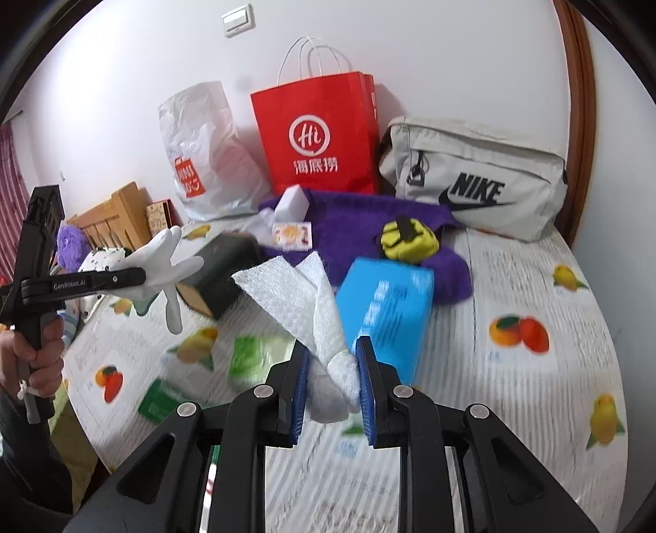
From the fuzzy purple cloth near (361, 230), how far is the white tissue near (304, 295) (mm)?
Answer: Estimated: 323 mm.
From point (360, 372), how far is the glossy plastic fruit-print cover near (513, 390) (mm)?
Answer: Estimated: 198 mm.
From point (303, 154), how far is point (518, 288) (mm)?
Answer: Estimated: 447 mm.
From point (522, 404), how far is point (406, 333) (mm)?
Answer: Estimated: 145 mm.
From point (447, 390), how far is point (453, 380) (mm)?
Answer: Estimated: 12 mm.
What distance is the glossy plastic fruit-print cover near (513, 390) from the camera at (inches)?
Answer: I'd say 7.1 in.
